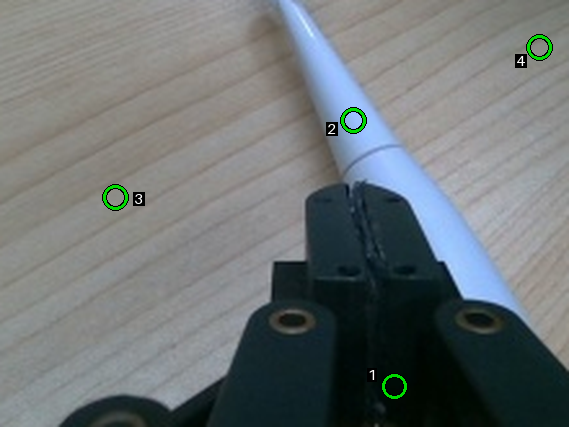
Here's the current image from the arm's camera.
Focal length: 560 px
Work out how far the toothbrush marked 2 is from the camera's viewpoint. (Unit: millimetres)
128 mm

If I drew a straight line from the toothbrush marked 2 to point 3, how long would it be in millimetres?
60 mm

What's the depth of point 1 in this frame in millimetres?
70 mm

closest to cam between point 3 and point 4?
point 3

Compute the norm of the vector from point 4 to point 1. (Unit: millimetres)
136 mm

